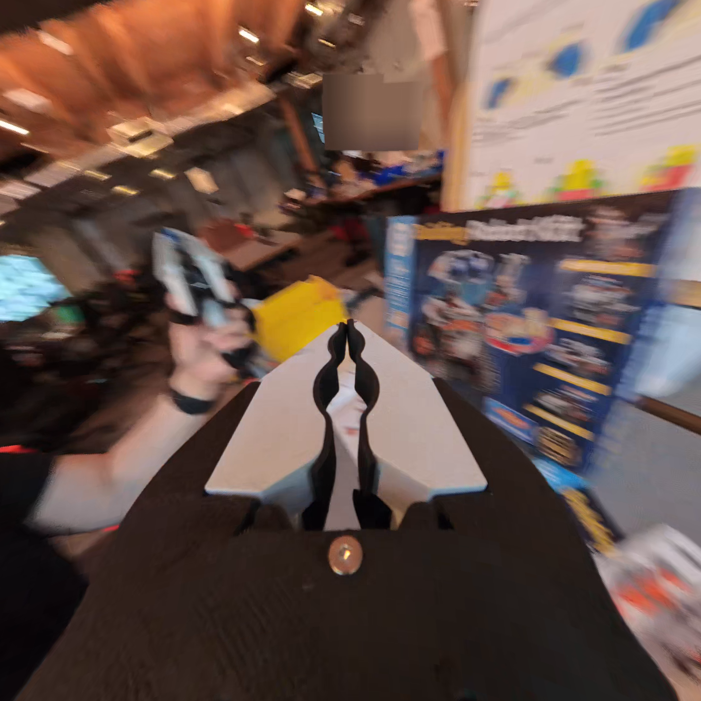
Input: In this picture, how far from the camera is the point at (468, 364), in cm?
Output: 34.1
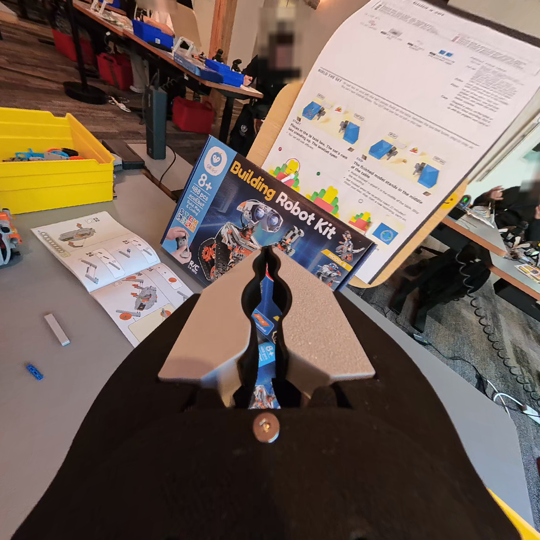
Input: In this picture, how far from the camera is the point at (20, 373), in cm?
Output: 26.8
